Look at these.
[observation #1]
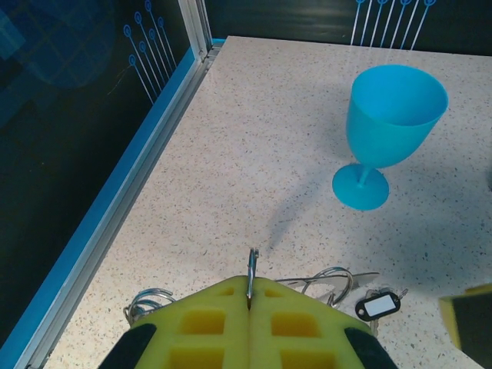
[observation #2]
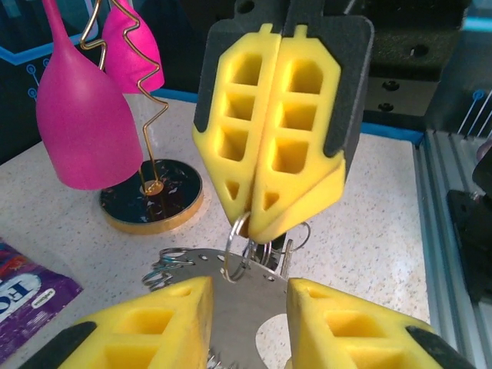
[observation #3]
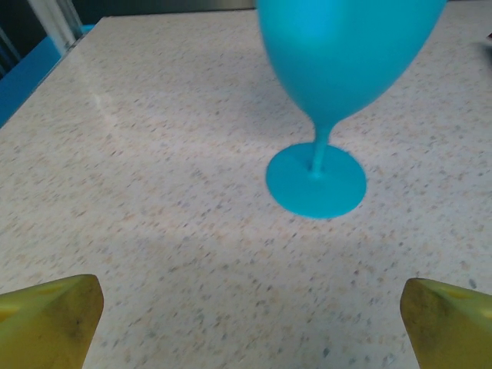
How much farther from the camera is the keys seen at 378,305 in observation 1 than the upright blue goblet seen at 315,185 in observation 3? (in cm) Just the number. 10.9
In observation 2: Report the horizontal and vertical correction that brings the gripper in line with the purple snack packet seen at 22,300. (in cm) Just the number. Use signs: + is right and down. (-24.0, +17.9)
